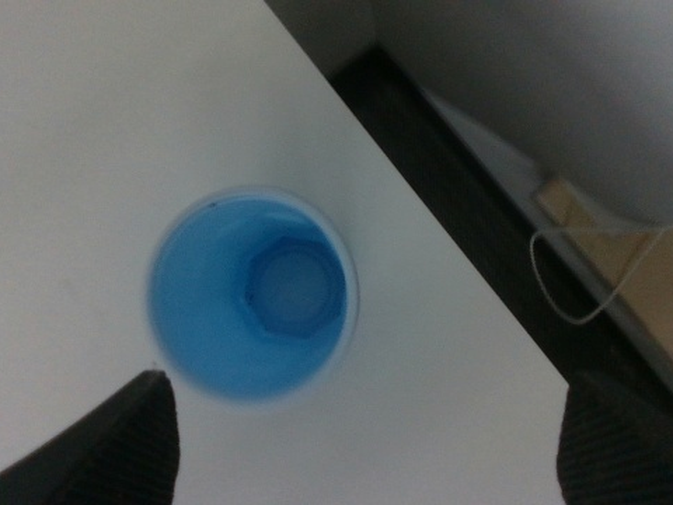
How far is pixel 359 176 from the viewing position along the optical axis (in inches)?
10.55

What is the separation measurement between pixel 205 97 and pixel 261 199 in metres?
0.098

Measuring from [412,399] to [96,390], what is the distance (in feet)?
0.455

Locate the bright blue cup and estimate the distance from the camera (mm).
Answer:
(253,298), 270 mm

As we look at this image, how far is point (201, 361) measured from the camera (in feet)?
0.691

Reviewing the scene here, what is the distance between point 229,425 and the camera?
27.2 centimetres

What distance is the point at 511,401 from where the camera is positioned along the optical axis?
0.259 m

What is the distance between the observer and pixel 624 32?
315 millimetres

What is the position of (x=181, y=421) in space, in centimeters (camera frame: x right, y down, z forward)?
(-6.7, 7.3, 27.4)

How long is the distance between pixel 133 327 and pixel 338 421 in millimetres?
98

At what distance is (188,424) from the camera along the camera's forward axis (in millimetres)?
273

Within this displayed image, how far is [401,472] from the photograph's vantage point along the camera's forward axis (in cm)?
26.4

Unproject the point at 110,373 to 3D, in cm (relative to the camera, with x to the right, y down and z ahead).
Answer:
(-10.0, 5.3, 27.7)

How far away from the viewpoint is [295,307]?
10.59 inches

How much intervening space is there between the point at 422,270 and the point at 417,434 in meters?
0.068
